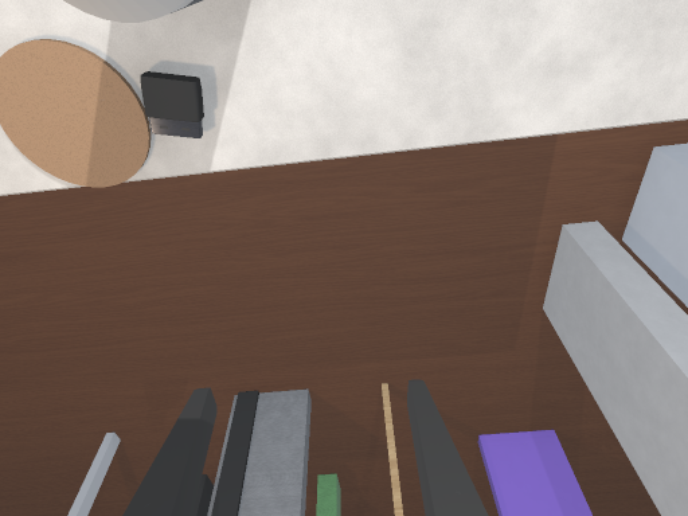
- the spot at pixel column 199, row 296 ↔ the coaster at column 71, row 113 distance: 1.42 metres
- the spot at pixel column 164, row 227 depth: 1.42 metres
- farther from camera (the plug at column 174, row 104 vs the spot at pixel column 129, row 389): the spot at pixel column 129, row 389
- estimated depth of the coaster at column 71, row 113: 0.26 metres
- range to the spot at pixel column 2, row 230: 1.42 metres
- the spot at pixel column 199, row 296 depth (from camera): 1.61 metres
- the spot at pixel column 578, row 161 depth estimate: 1.30 metres
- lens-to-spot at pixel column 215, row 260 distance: 1.51 metres
